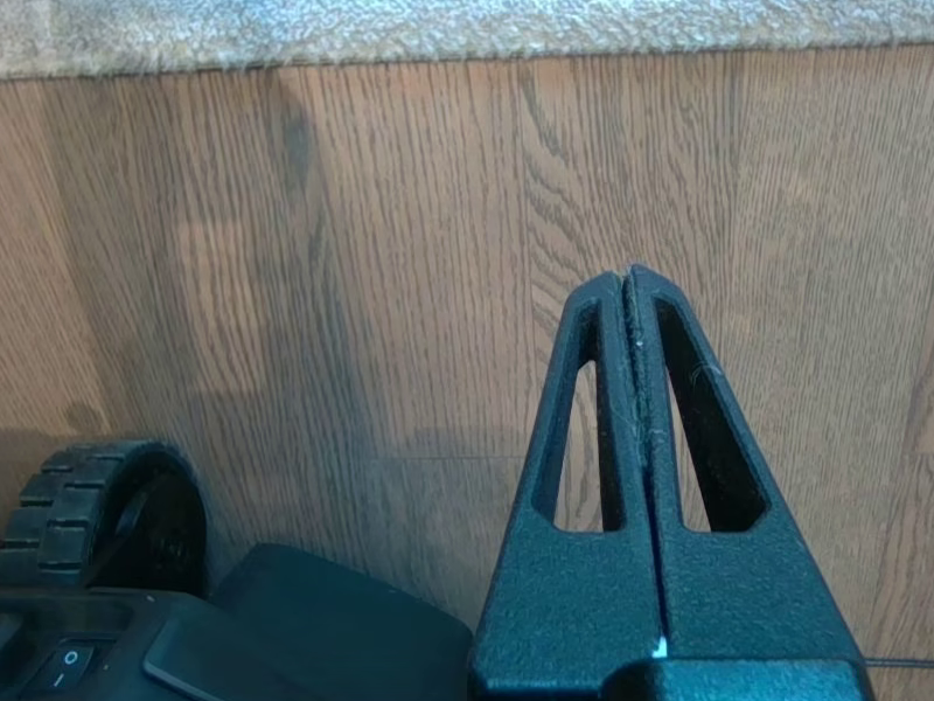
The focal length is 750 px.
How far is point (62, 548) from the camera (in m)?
0.431
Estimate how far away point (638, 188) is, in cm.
45.0
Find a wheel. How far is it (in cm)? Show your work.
Pixel: (106, 528)
Edges: (15, 511), (204, 518)
Size in the image = sqrt((204 - 15)**2 + (518 - 511)**2) = 189 px
Real size ~ 11.8 cm
Distance = focal length * real size / size in the image = 750 * 11.8 / 189 = 46.8 cm
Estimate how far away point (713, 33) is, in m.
0.405
